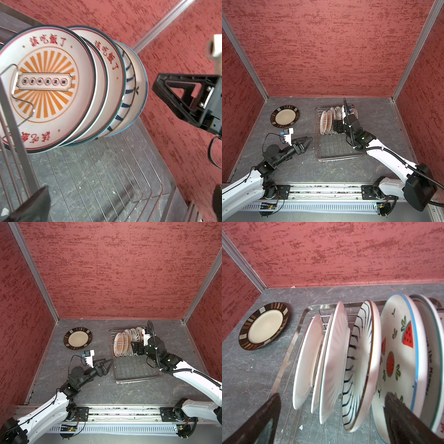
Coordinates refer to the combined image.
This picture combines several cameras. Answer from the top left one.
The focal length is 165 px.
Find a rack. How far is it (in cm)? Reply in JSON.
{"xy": [102, 184], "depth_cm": 35.8}
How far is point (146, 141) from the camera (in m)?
0.683
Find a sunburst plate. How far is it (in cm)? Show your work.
Pixel: (43, 88)
Edges: (32, 28), (70, 134)
Span in pixels = √((70 − 32)² + (134 − 28)²) = 113 px
Real span ≈ 17.1 cm
Distance = focal length × real span / span in pixels = 165 × 17.1 / 113 = 25.0 cm
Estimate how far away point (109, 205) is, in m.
0.344
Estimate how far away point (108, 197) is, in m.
0.349
